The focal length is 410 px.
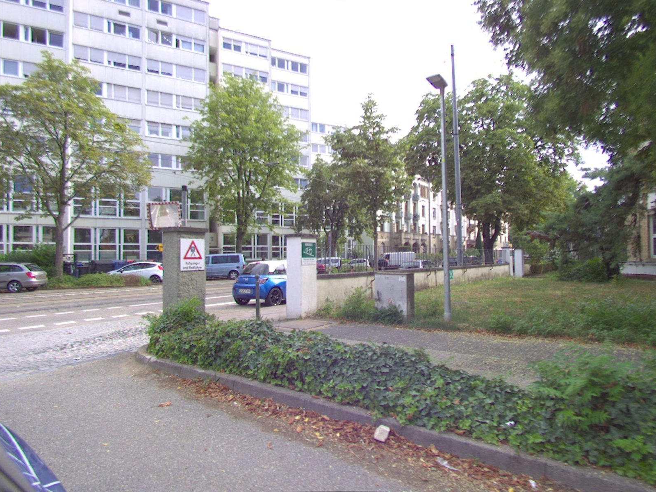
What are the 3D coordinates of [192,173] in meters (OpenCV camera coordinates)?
(-11.18, -5.85, 34.30)

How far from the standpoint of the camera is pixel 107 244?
40.2m

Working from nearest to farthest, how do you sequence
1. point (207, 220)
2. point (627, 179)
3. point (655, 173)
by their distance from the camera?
point (655, 173), point (627, 179), point (207, 220)

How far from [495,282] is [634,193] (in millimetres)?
6267

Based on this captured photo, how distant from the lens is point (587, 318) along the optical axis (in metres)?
7.02

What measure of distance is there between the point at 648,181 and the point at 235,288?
1817 centimetres

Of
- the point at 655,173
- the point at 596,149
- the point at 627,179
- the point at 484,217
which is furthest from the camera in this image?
the point at 484,217

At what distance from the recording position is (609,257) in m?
18.0

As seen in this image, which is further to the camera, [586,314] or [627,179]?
[627,179]

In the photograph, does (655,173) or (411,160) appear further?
(411,160)

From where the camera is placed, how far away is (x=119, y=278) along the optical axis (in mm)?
24226

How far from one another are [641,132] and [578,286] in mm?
7817

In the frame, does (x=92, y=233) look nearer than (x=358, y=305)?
No

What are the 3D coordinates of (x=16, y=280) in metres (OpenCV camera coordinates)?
(-15.45, 1.65, 20.92)

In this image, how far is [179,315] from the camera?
11319 millimetres

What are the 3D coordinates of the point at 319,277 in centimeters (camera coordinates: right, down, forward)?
(-19, 73, 974)

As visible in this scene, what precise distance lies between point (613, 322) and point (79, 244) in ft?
125

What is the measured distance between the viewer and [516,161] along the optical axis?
1063 inches

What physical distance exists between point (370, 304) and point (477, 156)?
2500cm

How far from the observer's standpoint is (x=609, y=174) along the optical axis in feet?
53.0

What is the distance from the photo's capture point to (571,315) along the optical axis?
7547mm

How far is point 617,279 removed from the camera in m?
17.8

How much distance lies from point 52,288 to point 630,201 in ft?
92.8
